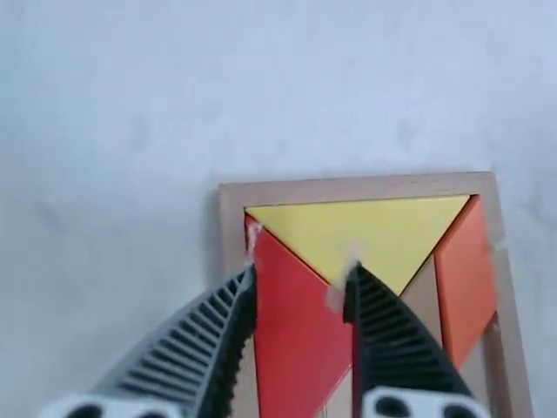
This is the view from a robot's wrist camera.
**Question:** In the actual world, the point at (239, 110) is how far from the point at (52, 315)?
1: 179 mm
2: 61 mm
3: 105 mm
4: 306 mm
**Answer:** 3: 105 mm

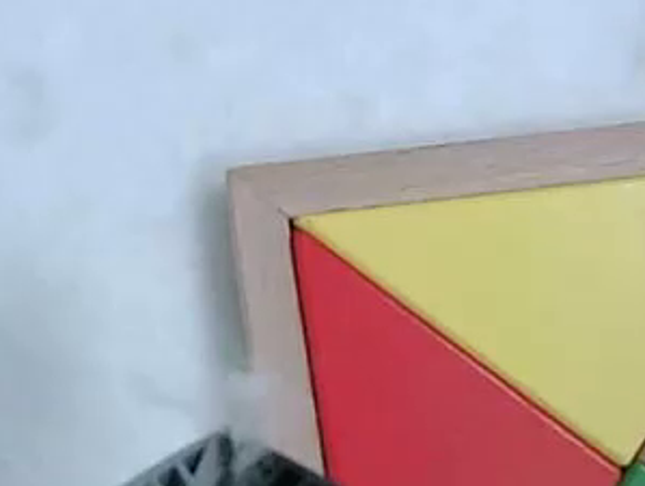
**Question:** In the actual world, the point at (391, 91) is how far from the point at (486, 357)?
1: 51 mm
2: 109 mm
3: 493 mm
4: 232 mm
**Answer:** 1: 51 mm

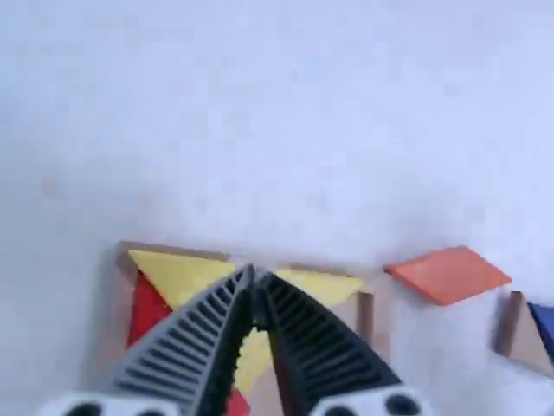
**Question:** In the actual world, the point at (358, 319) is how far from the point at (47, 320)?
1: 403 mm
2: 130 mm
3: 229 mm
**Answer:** 2: 130 mm

